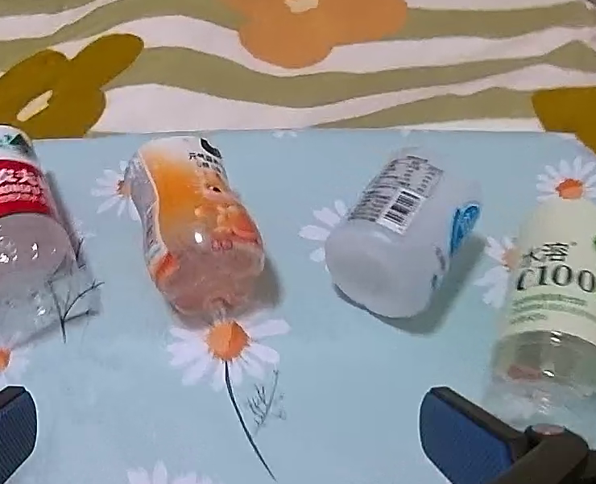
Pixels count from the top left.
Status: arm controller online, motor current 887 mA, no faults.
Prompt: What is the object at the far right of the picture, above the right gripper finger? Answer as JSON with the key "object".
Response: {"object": "plastic bottle"}

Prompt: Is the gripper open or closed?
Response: Open

Prompt: Is the daisy-print table at (133, 422) nearer than 23 inches to the camera or not?
Response: Yes.

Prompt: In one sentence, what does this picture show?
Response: Four plastic bottles lie in a row on a light blue surface printed with daisies, with the tips of a gripper visible at the bottom and a wavy floral pattern behind.

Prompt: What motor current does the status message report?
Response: 887 mA

